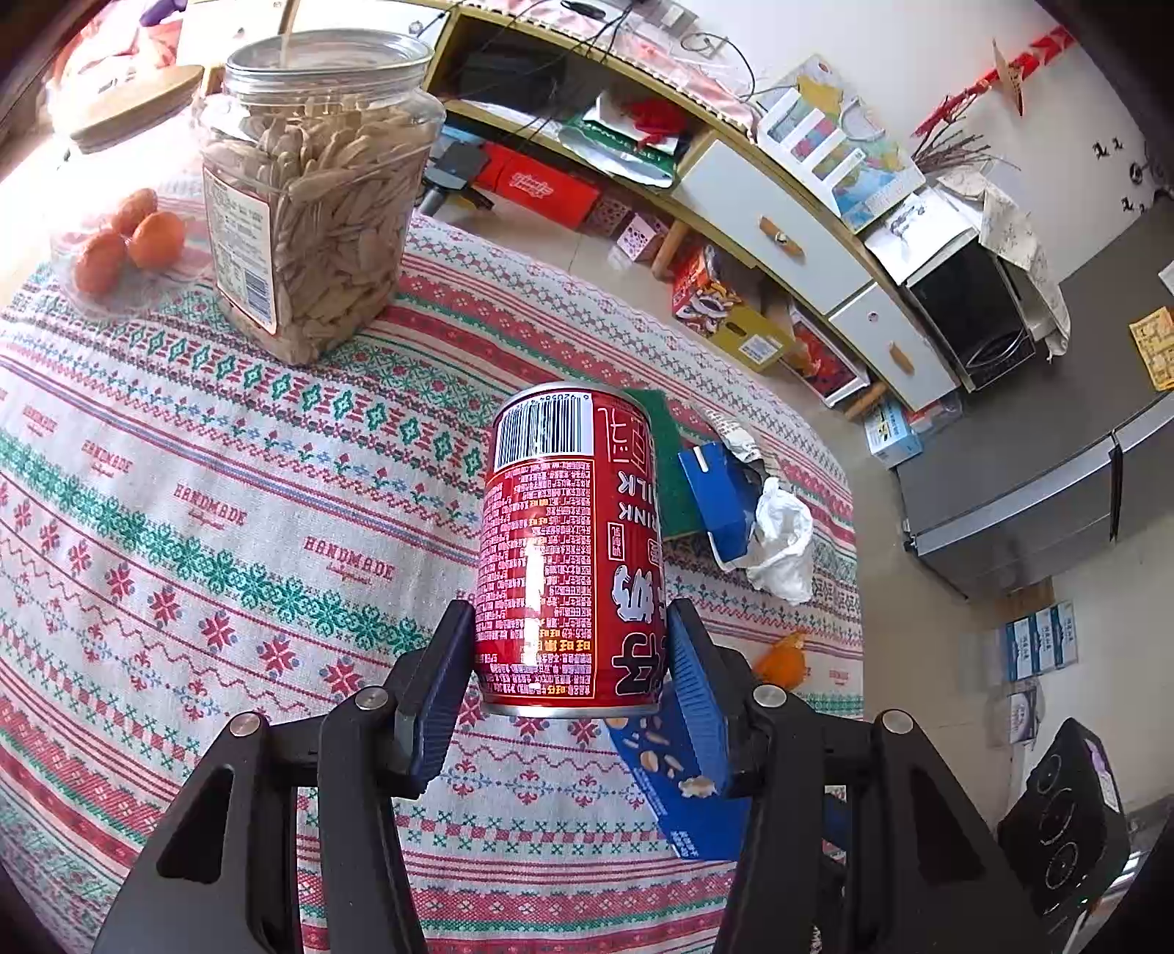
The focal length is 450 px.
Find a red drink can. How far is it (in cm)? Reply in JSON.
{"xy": [569, 544], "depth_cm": 9.6}
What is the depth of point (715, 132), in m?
0.587
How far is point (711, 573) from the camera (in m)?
0.260
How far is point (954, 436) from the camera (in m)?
1.020
